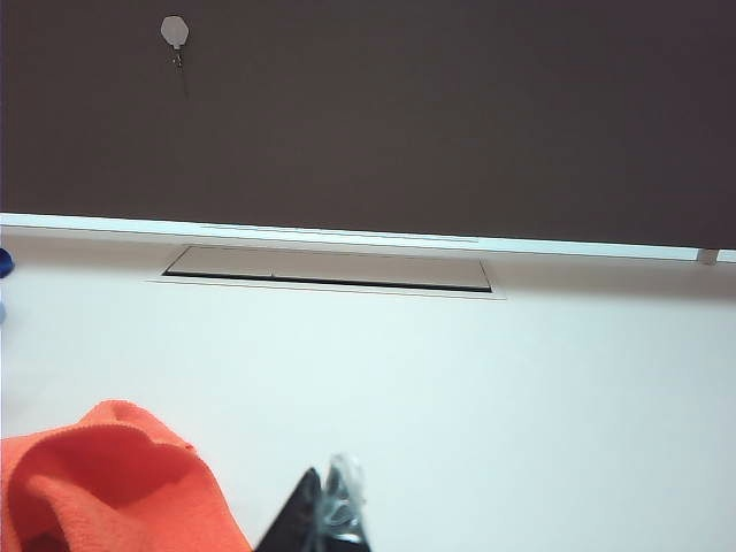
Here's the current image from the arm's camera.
### Pixel column 365, row 242 is how far from pixel column 460, row 413?
1. 17.4 cm
2. 35.3 cm
2

### Pixel column 423, row 60 is how far from the camera?
1. 60.2 cm
2. 33.0 cm
1

### Which of the two, pixel column 365, row 242 or pixel column 253, row 64, is further from the camera?
1. pixel column 365, row 242
2. pixel column 253, row 64
1

